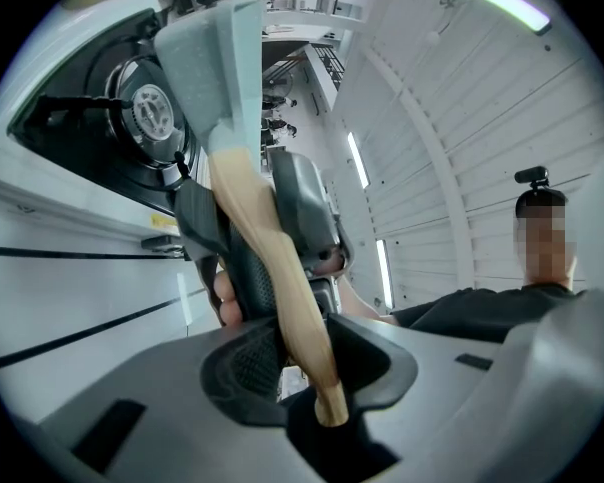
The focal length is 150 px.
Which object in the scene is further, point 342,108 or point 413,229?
point 342,108

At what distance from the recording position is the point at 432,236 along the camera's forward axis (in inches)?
66.91

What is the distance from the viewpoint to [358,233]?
3977mm

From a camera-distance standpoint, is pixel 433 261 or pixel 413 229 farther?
pixel 413 229

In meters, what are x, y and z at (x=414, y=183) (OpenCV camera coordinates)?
(1.654, -0.867, 1.843)

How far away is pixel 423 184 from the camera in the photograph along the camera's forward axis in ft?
5.544

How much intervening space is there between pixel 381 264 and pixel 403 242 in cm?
54.7

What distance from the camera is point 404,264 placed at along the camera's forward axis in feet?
7.711

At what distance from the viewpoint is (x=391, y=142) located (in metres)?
2.064

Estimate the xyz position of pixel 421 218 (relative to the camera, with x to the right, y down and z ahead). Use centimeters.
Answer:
(173.9, -34.3, 184.7)

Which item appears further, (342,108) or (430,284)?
(342,108)

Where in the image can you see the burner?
(150, 108)

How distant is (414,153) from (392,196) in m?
0.847

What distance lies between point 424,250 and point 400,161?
57.21 inches

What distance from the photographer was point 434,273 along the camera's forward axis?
1.716 m

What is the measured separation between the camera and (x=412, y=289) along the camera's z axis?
2.182 meters

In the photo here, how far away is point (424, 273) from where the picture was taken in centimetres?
190.2

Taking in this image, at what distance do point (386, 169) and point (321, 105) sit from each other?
11.978ft
